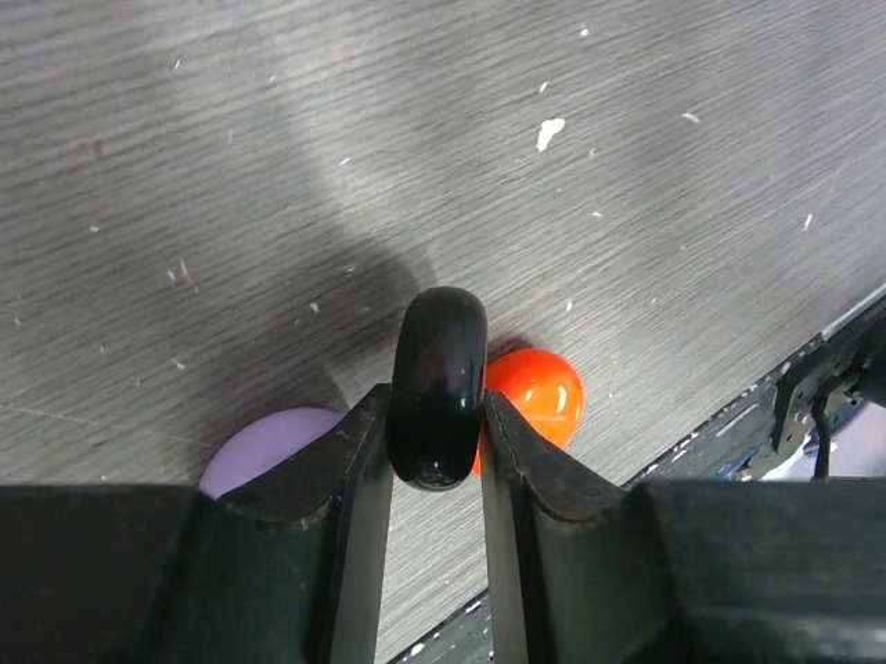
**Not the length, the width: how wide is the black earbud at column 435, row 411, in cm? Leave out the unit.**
2.0

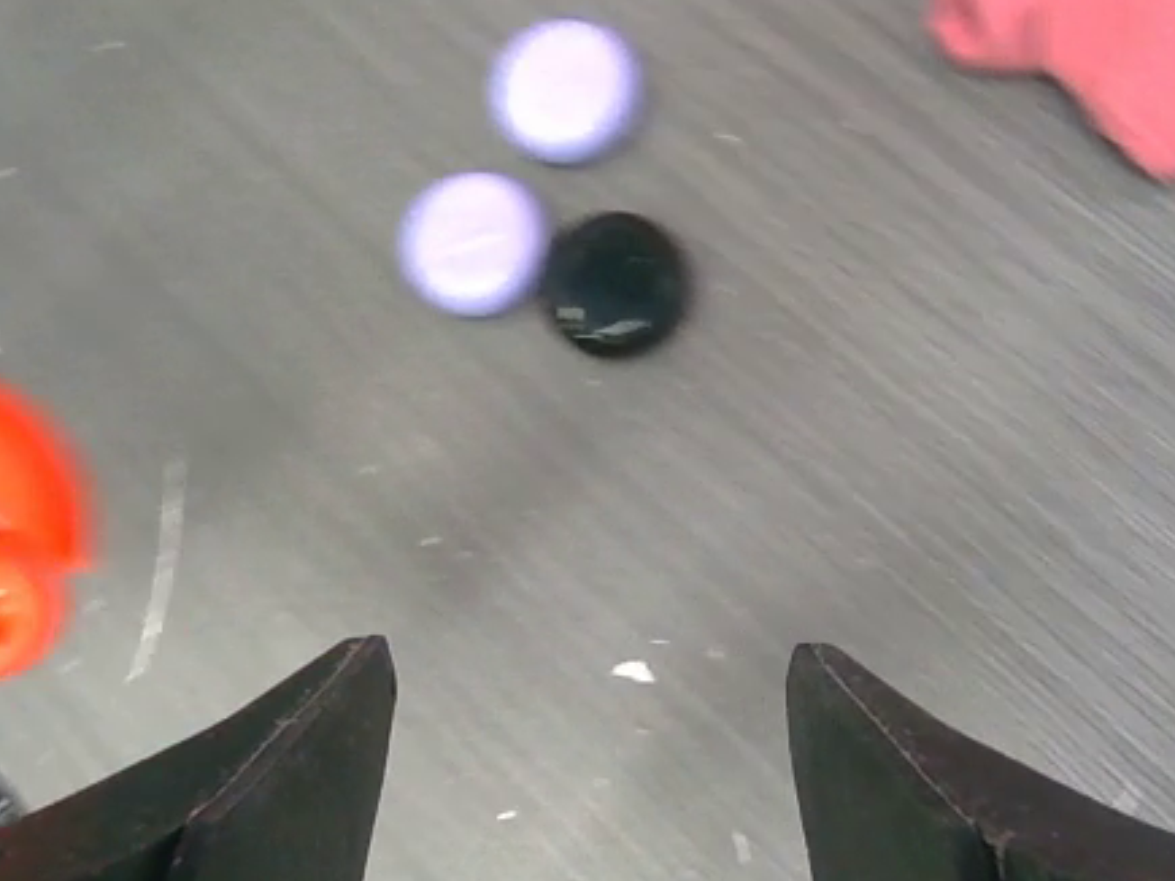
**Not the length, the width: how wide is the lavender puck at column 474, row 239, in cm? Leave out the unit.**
5.0

